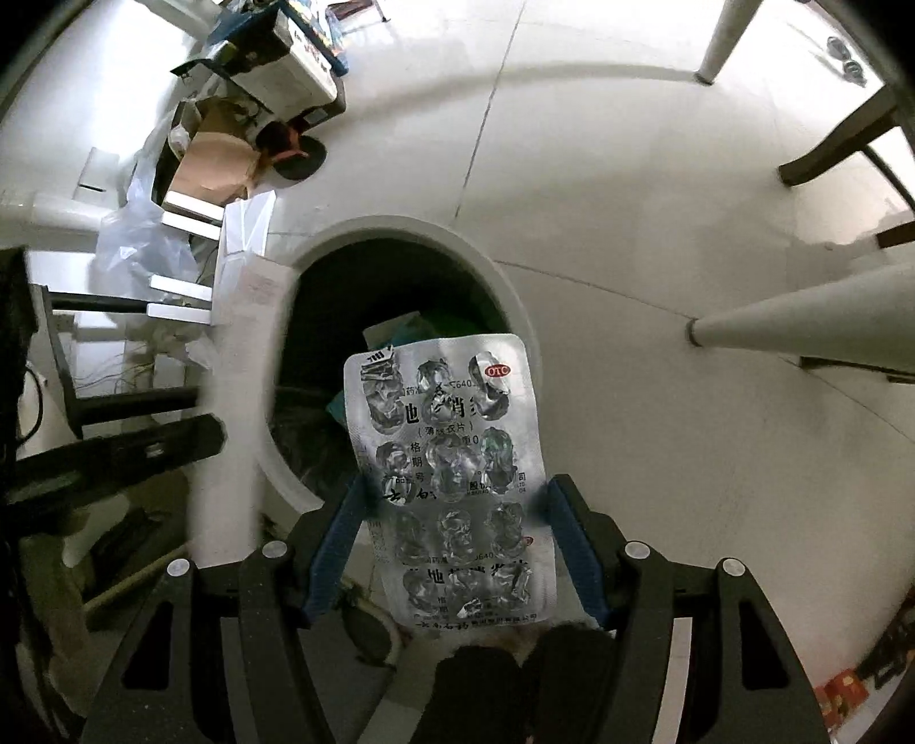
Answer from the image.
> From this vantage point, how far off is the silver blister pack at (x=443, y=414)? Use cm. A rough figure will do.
Approx. 12 centimetres
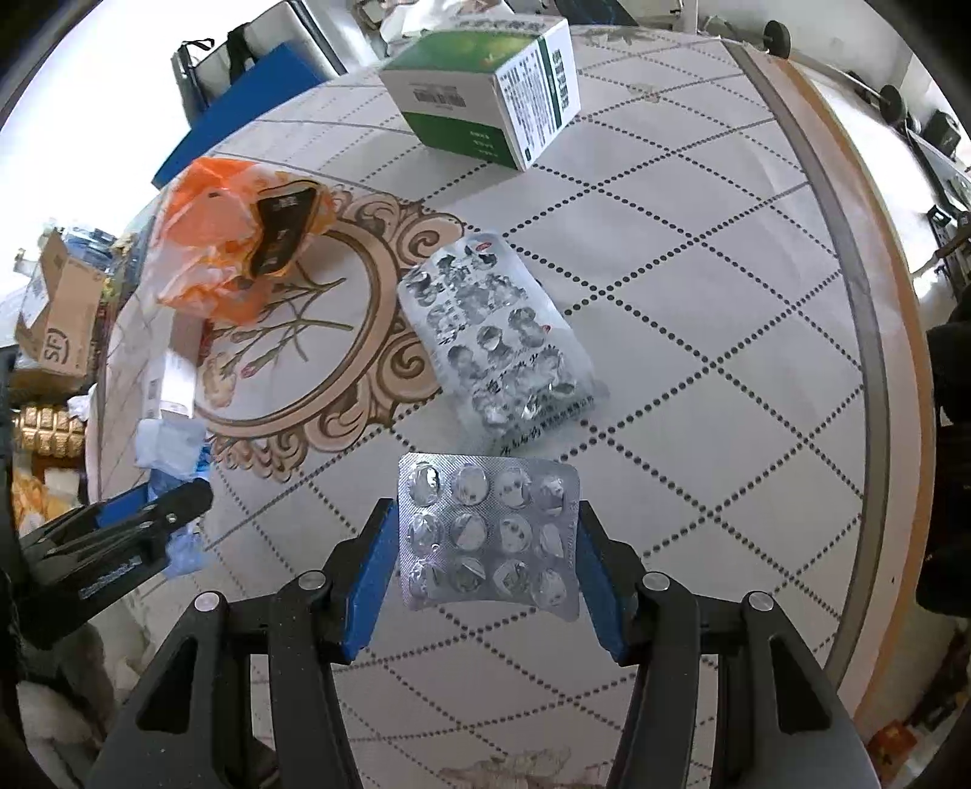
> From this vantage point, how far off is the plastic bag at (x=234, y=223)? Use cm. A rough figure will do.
Approx. 16 centimetres
